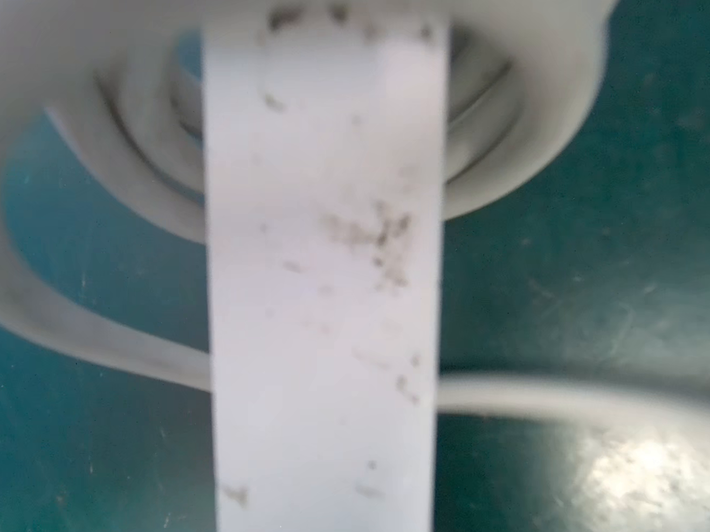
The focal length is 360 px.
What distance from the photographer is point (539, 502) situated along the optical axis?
0.280ft

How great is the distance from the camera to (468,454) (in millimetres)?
89

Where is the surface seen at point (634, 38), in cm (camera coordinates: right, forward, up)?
(5.2, 7.5, 4.0)

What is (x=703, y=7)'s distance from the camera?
7.2cm

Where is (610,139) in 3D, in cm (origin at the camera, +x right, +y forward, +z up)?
(5.0, 7.7, 2.3)

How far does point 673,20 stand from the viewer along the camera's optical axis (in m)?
0.074

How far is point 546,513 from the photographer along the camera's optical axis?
85 millimetres

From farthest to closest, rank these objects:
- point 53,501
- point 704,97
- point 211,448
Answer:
1. point 53,501
2. point 211,448
3. point 704,97

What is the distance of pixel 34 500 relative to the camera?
0.146 meters

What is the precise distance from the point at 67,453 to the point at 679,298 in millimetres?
203

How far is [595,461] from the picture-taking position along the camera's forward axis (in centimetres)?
8.1

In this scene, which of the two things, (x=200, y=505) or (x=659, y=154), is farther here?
(x=200, y=505)

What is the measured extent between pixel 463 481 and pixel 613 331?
0.155ft

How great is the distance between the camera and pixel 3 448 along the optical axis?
0.150 m

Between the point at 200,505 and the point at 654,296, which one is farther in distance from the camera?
the point at 200,505

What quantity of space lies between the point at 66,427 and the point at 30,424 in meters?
0.023

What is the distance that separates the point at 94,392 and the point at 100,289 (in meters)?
0.038

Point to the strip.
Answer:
[323,305]
